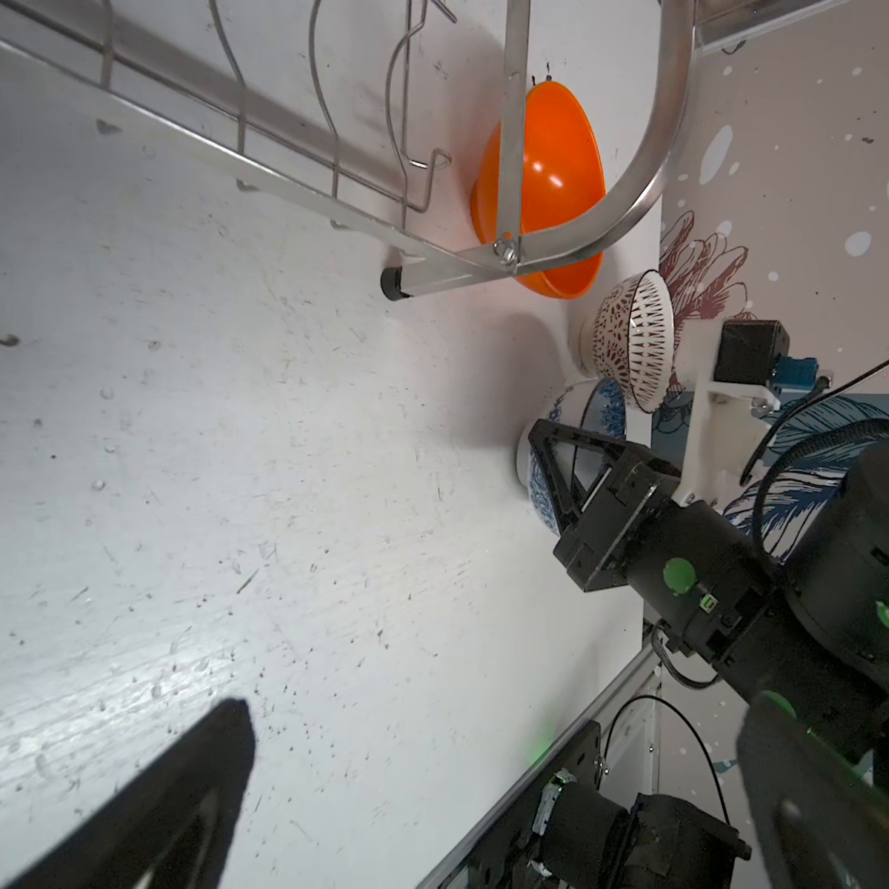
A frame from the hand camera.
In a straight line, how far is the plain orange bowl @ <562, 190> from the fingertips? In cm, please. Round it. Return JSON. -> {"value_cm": 32}
